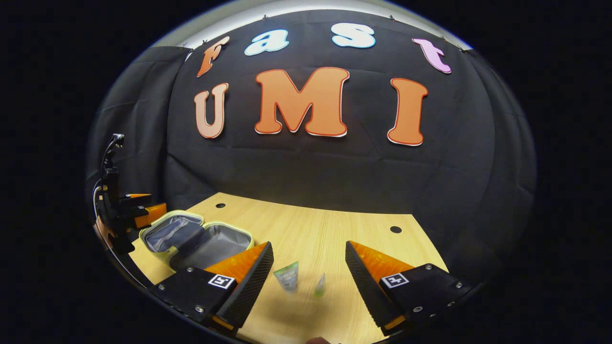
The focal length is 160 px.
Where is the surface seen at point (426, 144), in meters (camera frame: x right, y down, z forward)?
(0.435, -0.132, 0.427)

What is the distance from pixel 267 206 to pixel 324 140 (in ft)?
1.397

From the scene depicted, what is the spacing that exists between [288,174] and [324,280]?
0.458m

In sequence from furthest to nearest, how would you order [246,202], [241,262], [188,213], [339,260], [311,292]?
[246,202], [188,213], [339,260], [311,292], [241,262]

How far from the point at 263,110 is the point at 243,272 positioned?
1.867 ft

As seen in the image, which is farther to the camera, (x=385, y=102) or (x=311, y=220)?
(x=311, y=220)

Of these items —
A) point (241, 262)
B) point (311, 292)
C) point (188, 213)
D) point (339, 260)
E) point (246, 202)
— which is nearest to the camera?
point (241, 262)

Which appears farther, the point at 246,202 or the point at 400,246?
the point at 246,202

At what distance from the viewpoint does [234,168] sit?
0.666 meters

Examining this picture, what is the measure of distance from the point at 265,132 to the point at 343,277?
60.4 centimetres

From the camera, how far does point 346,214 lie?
0.635 m

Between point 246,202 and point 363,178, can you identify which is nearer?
point 363,178

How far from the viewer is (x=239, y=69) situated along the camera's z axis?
0.461 metres

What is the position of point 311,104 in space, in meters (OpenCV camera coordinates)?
(0.013, -0.273, 0.468)

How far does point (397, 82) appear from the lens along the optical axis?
36.3 centimetres

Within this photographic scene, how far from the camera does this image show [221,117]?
1.830 feet

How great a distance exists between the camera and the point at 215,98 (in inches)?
20.68

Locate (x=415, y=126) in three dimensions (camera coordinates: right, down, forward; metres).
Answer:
(0.377, -0.198, 0.413)

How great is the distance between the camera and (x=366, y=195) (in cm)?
58.6

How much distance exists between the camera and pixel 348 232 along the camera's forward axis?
51.8 centimetres

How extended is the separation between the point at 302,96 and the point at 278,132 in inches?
6.84

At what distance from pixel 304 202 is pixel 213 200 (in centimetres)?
49.3

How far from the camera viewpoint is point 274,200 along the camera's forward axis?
0.701 meters
